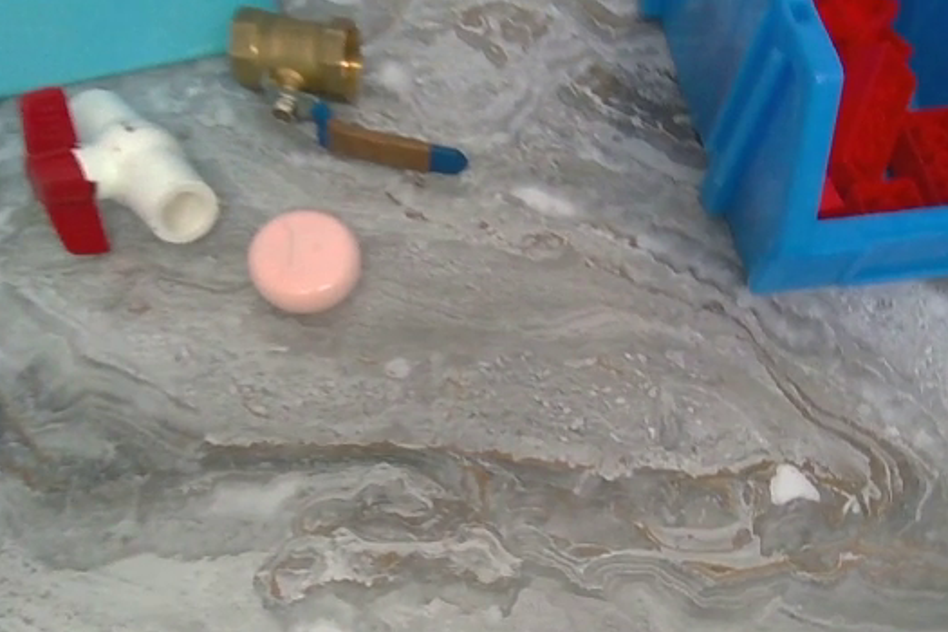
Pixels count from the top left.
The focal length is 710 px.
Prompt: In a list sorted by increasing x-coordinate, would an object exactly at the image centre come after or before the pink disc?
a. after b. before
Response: a. after

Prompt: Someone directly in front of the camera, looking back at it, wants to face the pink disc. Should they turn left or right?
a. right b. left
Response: a. right

